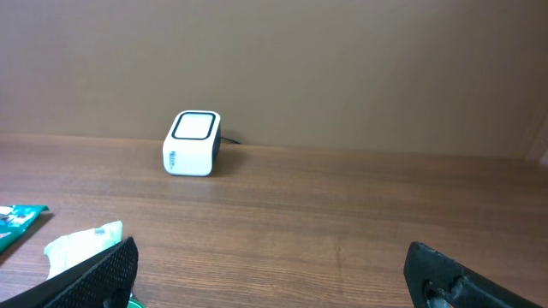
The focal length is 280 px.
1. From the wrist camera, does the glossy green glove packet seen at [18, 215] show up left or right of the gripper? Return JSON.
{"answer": "left"}
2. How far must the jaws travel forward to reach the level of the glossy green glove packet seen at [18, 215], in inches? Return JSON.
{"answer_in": 9}
